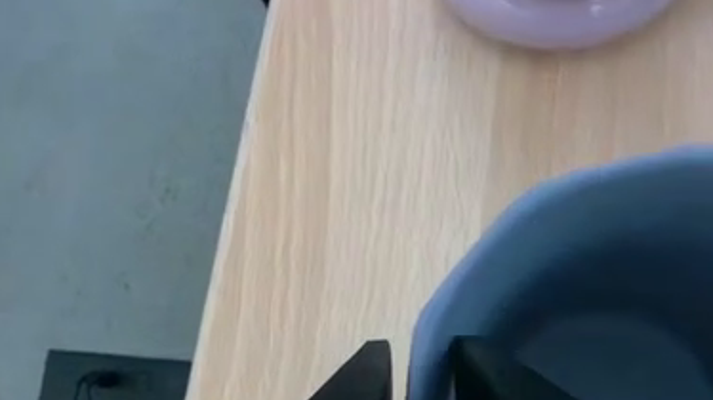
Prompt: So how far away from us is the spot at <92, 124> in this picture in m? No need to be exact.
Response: 1.5 m

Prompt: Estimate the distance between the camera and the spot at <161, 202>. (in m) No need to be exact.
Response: 1.4 m

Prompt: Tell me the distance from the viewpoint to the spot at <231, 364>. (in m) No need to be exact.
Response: 0.2 m

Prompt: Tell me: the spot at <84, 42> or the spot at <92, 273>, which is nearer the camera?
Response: the spot at <92, 273>

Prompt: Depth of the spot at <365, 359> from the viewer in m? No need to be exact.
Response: 0.1 m

